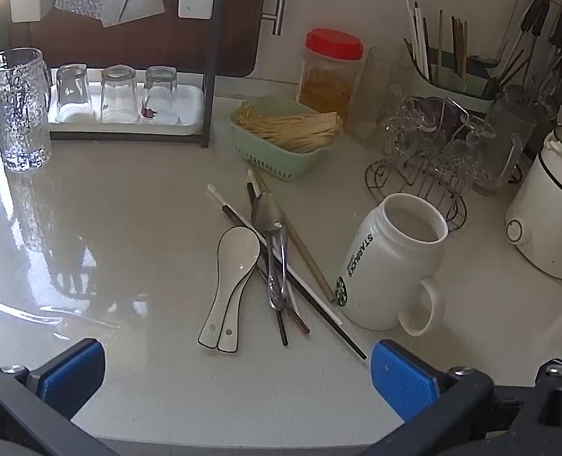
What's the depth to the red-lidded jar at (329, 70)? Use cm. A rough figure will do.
64 cm

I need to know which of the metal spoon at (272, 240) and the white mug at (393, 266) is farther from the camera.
the metal spoon

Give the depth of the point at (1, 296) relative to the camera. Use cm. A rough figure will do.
37 cm

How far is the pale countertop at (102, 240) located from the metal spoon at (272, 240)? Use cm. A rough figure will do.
20 cm

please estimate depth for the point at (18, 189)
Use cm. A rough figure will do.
49 cm

